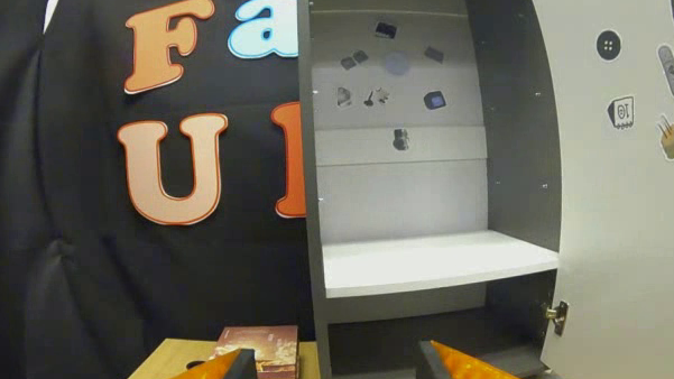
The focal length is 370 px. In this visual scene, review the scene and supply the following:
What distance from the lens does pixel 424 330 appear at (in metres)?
0.65

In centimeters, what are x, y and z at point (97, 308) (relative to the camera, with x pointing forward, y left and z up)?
(87.2, 73.4, -41.3)

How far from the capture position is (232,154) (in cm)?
89.2

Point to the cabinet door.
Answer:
(668, 208)

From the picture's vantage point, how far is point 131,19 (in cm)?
86.0

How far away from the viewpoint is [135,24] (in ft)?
2.83

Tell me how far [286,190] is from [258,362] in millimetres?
473

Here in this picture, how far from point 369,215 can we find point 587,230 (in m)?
0.43

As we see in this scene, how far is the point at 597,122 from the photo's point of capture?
36.0cm

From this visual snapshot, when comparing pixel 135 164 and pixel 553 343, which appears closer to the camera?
pixel 553 343

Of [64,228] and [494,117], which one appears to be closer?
[494,117]

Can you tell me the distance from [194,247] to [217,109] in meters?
0.42

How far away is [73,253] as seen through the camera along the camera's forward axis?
84.3 cm

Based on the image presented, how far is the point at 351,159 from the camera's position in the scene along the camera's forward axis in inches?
28.69

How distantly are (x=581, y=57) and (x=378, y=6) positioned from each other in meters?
0.50

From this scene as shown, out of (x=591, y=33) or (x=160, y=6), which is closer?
(x=591, y=33)

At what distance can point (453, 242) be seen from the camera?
0.63 m

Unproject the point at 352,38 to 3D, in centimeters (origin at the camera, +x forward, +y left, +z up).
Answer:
(72.0, -3.3, 36.8)
